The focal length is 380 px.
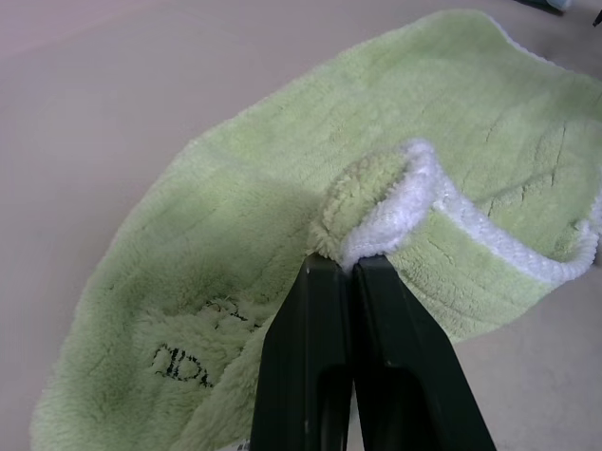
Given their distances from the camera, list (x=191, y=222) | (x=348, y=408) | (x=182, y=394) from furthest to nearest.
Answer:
(x=191, y=222)
(x=182, y=394)
(x=348, y=408)

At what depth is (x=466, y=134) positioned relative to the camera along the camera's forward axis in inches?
8.79

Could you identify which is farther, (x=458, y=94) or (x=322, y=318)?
(x=458, y=94)

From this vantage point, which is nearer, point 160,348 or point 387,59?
point 160,348

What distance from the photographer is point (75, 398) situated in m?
0.087

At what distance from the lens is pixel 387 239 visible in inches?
3.24

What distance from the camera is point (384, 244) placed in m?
0.082

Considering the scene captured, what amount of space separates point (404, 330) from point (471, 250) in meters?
0.051

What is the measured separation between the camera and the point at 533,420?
0.466ft

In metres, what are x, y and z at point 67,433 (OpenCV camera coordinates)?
(-0.053, 0.047, 0.083)

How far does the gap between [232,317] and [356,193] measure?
0.053 metres

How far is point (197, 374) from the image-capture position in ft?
0.322

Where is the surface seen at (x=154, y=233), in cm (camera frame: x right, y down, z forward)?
(-4.7, 0.2, 11.9)

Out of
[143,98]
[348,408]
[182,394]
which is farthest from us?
[143,98]

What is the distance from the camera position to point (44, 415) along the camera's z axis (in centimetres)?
8.4

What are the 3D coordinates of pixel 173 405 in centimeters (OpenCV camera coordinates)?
(-3.2, 4.6, 9.3)

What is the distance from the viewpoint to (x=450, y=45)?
0.293 meters

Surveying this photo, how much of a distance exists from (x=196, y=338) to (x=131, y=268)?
1.13 inches

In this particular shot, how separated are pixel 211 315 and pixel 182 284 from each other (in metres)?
0.013

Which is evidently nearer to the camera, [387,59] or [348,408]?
[348,408]

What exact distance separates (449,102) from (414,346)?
0.223m

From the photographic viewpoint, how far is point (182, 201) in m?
0.127

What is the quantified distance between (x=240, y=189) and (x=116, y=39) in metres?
0.201
